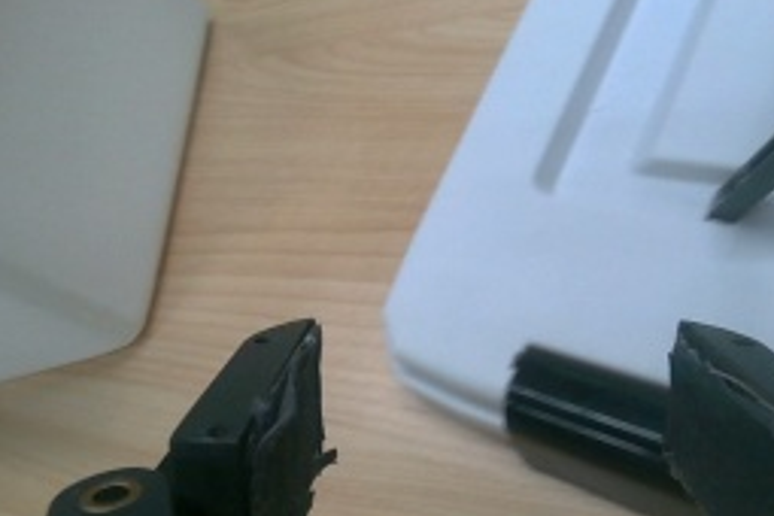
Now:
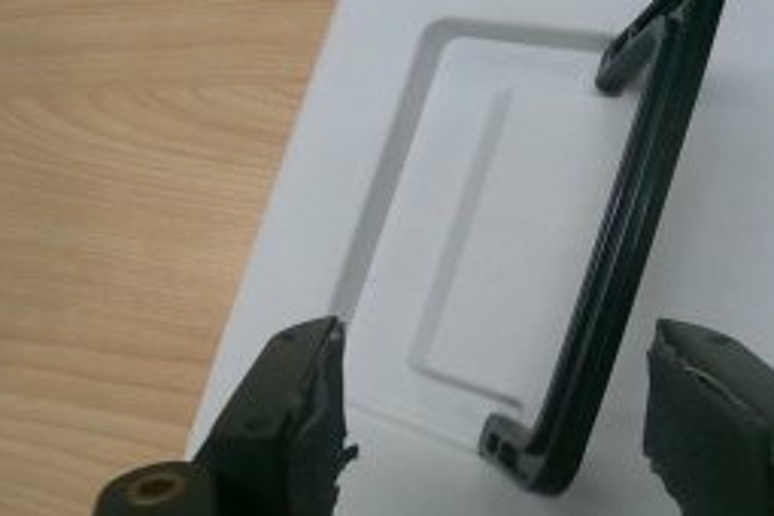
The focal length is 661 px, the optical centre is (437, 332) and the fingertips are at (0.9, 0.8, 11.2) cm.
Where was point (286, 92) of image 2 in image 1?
[505, 18]
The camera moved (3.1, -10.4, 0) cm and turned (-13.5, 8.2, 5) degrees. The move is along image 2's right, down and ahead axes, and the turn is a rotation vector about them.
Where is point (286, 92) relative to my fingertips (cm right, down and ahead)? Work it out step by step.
Same point in image 1: (505, 18)
Lens distortion: small
Corrected for the turn = (505, 18) rotated by (13.5, -8.2, -5) degrees = (374, -202)
Disparity in y = -202 − 92 = -294 px
Pixels from centre = -202 − 332 = -534 px
Depth = (focal length × move down − pixels from centre × move ahead) ÷ disparity = (661 × (-10.4) − (-534) × 0) ÷ (-294) = (-6874.4 − 0) ÷ (-294) = -6874.4 ÷ (-294) = 23.4 cm
Right of the camera = (x − centre x) × depth ÷ focal length = (286 − 437) × 23.4 ÷ 661 = -5.3 cm
Down from the camera = (y − centre y) × depth ÷ focal length = (92 − 332) × 23.4 ÷ 661 = -8.5 cm
Offset = (right, down, depth) − fingertips = (-5.3, -8.5, 23.4) − (0.9, 0.8, 11.2) = (-6.2, -9.3, 12.2) cm
Between the fingers? no
